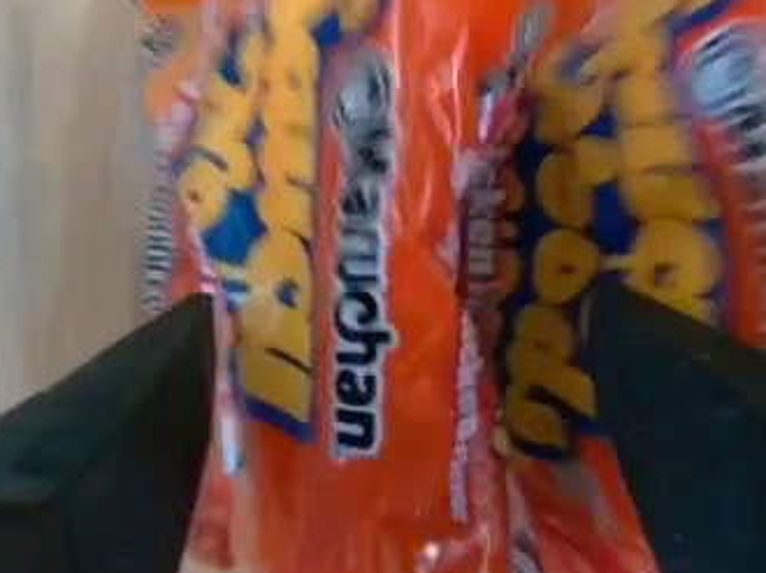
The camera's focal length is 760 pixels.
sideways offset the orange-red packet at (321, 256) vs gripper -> Left: 1.0 cm
